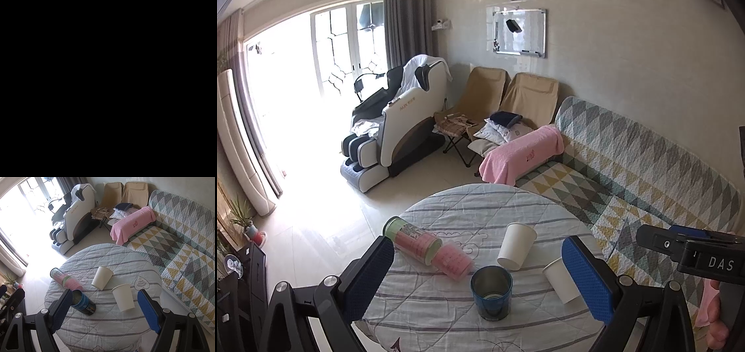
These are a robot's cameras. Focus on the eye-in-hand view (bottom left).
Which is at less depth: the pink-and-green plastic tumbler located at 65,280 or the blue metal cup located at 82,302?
the blue metal cup
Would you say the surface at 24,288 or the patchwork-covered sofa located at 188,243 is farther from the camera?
the surface at 24,288
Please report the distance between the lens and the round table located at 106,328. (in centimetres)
roughly 32.0 cm
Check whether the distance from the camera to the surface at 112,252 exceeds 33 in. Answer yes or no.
no
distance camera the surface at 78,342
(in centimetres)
roughly 30.0 cm
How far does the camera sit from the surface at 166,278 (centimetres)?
roughly 75.3 cm
